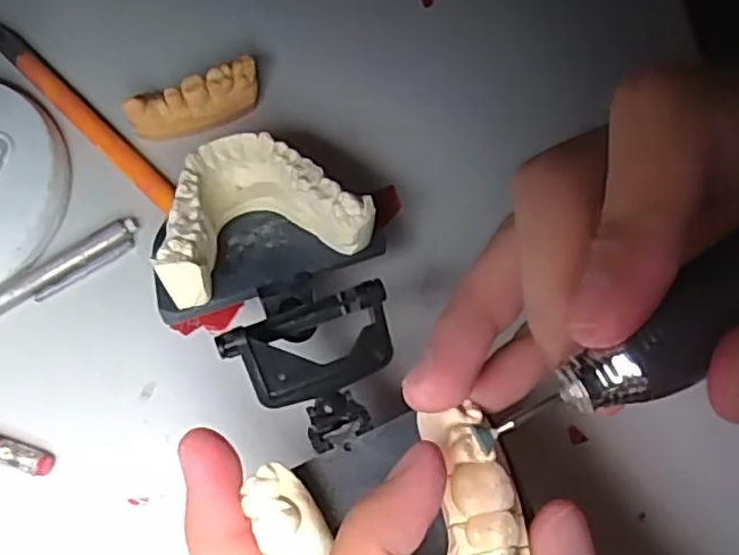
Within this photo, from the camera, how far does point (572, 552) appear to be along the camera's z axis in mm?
150

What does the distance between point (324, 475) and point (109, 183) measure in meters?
0.15

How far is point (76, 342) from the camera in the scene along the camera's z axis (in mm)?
235

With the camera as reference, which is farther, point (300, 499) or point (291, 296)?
point (291, 296)

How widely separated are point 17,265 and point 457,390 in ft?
0.56

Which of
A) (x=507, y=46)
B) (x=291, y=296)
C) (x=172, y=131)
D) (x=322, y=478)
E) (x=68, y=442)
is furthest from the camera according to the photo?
(x=507, y=46)

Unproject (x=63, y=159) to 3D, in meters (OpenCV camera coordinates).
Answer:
(-0.114, -0.044, 0.253)

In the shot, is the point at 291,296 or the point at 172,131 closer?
the point at 291,296

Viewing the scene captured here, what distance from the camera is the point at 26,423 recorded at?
0.23 m

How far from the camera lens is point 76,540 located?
212 mm

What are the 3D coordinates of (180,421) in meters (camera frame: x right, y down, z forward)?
(-0.063, 0.048, 0.223)

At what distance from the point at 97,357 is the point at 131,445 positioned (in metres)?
0.03

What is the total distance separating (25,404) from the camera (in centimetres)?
22.7

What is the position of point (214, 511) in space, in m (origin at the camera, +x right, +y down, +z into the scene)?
(-0.034, 0.051, 0.146)

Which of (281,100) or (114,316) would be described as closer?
(114,316)

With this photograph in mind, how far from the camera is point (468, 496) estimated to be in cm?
14.4

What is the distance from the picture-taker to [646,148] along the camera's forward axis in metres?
0.13

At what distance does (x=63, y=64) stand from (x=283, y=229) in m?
0.13

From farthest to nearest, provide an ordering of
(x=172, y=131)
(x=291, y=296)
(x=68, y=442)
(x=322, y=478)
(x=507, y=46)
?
1. (x=507, y=46)
2. (x=172, y=131)
3. (x=68, y=442)
4. (x=291, y=296)
5. (x=322, y=478)

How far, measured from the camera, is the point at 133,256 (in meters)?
0.25

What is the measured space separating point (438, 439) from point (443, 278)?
0.303 feet

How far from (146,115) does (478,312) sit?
6.19 inches

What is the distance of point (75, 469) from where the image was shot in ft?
0.72
